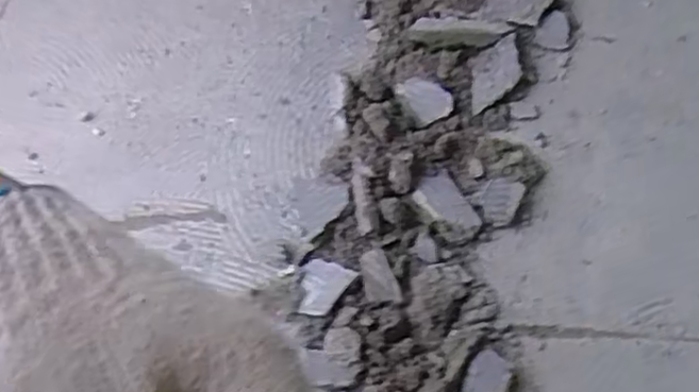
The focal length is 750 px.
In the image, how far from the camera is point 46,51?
1.053m

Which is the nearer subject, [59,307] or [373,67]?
[59,307]

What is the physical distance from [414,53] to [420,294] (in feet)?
1.124

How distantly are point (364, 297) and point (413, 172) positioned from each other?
16.7cm

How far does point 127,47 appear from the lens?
1039mm

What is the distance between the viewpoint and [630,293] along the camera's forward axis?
818mm

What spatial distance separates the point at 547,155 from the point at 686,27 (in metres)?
0.313

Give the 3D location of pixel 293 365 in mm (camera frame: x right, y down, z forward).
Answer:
(-13, 41, 179)

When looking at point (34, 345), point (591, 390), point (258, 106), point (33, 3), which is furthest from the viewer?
point (33, 3)

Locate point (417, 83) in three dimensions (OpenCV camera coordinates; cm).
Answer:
(8.7, -14.4, 96.2)

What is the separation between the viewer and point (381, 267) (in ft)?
2.681

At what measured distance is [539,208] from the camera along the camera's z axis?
34.42 inches

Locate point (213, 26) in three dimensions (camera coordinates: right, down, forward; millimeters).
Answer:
(-190, -238, 1053)

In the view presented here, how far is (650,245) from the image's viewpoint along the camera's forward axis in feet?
2.785

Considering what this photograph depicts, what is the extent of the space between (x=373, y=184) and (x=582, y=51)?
1.197ft

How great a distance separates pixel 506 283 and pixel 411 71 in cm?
31.2

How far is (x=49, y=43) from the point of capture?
1072 mm

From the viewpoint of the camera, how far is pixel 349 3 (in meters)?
1.062

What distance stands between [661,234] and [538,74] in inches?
10.32

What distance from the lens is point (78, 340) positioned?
0.164m

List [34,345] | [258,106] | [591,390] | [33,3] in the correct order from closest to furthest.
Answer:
[34,345], [591,390], [258,106], [33,3]

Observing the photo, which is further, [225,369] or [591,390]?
[591,390]

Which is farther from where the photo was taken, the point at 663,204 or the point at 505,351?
the point at 663,204
